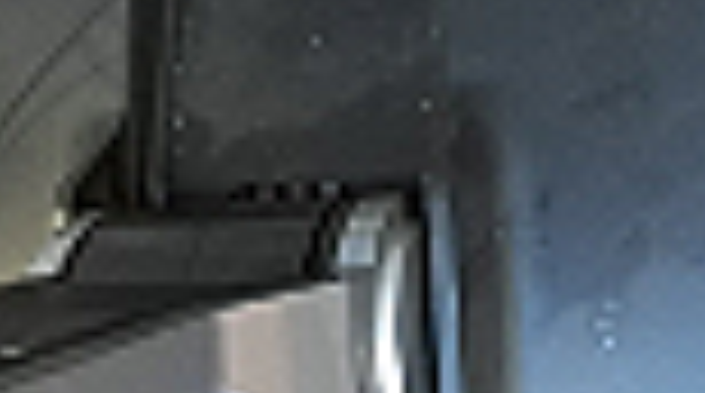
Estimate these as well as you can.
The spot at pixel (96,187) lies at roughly 46.0 centimetres from the camera.
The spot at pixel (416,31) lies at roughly 44.2 centimetres from the camera.
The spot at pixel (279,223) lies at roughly 35.4 centimetres from the camera.
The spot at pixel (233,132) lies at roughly 47.5 centimetres from the camera.
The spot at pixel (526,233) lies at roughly 38.4 centimetres from the camera.
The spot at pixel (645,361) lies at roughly 36.2 centimetres from the camera.
